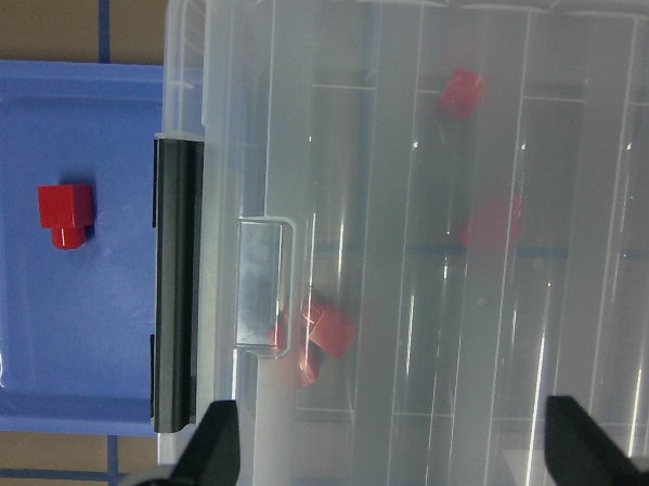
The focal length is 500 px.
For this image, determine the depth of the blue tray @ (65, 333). I'd estimate 47.7 centimetres.
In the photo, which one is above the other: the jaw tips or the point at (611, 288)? In the photo, the point at (611, 288) is above the jaw tips.
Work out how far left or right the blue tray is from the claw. It comes to 28.5 centimetres to the left.
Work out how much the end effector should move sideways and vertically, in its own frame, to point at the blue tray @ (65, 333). Move 28.5 centimetres to the left and 7.9 centimetres down.
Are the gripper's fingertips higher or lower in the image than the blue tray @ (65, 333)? In the image, the gripper's fingertips appear lower than the blue tray @ (65, 333).
